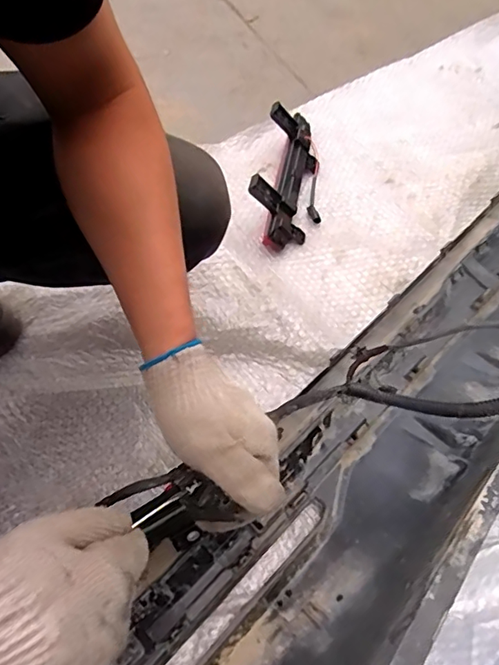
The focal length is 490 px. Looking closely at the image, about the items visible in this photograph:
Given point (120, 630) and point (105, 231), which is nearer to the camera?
point (120, 630)

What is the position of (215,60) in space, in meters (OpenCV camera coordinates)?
(-0.071, -0.571, 1.014)

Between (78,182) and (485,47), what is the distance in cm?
109.1

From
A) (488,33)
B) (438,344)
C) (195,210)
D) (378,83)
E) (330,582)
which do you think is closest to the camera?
(195,210)

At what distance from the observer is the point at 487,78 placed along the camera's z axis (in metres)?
1.011

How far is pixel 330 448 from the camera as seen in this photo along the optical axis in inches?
22.57

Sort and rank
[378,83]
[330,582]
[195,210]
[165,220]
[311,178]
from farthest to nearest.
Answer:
[378,83], [311,178], [330,582], [195,210], [165,220]

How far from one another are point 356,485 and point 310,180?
0.490 m

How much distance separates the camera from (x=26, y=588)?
23.5 centimetres

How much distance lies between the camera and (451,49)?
41.17 inches

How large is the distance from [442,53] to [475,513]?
40.32 inches

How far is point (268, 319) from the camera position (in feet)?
2.107

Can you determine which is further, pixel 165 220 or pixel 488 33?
pixel 488 33

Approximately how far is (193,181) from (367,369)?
315 mm

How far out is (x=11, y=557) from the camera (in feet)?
0.793

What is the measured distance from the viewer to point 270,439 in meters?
0.334

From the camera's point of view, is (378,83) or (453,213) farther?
(378,83)

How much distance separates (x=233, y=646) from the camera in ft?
1.566

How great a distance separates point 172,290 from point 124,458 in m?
0.281

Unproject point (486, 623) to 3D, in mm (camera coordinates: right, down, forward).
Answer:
(230, 283, 486)

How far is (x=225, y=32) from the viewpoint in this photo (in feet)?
3.422

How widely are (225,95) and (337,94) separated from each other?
219 millimetres

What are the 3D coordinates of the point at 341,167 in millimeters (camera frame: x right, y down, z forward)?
(158, -281, 832)
